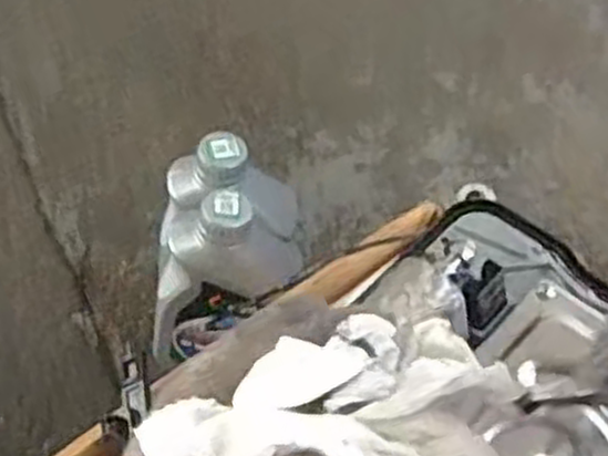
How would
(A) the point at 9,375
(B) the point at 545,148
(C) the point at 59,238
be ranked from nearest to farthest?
(A) the point at 9,375, (C) the point at 59,238, (B) the point at 545,148

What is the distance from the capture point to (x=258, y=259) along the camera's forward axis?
0.695 m

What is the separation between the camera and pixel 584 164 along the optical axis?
1.045 meters

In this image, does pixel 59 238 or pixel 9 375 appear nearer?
pixel 9 375

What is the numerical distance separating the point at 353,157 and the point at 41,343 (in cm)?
41.7

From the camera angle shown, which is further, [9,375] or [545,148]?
[545,148]

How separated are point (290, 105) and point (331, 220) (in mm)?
182

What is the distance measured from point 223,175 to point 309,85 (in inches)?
16.84

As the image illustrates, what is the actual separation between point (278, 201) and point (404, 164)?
304mm

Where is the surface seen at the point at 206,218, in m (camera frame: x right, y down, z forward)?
(-0.074, -0.007, 0.642)

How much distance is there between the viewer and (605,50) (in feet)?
3.907

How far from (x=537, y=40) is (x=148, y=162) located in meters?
0.533

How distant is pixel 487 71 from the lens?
1.124 meters

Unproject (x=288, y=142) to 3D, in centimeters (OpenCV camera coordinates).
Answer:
(-2.2, -9.9, 101.9)

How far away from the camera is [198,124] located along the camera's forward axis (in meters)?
1.018

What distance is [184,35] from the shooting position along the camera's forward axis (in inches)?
43.44

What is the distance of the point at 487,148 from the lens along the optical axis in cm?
105.2

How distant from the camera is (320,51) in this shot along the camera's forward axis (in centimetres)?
112.7

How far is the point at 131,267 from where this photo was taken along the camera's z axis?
2.859 ft

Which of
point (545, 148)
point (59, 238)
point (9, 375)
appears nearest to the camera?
point (9, 375)

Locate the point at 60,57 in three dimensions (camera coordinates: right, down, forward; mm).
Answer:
(-297, -209, 1029)

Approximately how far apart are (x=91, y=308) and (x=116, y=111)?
278 millimetres
